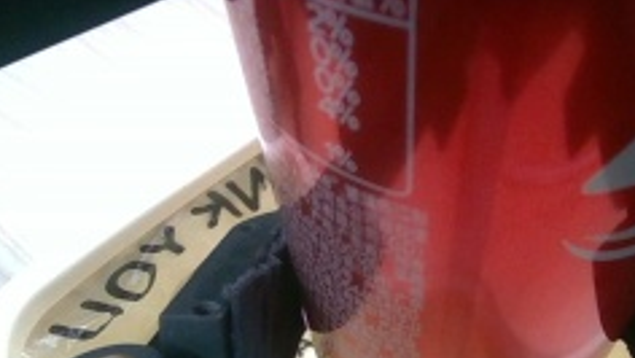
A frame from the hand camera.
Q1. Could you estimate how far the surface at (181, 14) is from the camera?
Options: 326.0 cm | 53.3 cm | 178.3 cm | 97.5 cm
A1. 53.3 cm

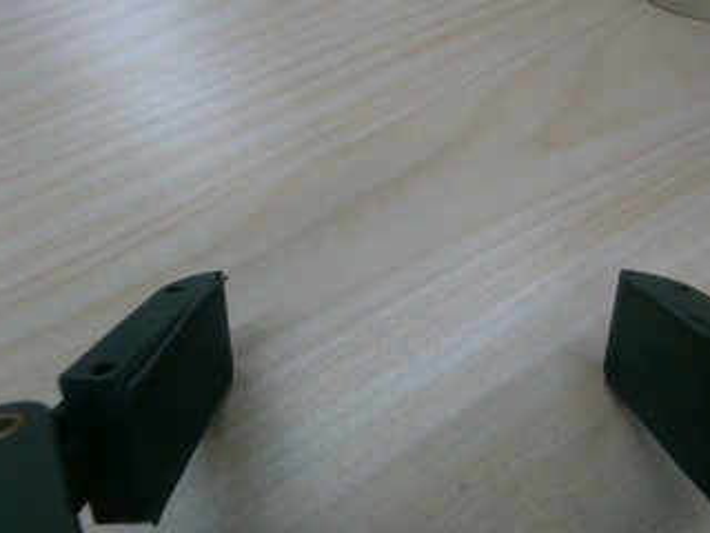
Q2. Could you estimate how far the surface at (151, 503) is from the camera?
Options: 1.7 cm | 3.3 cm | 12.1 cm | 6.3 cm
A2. 6.3 cm

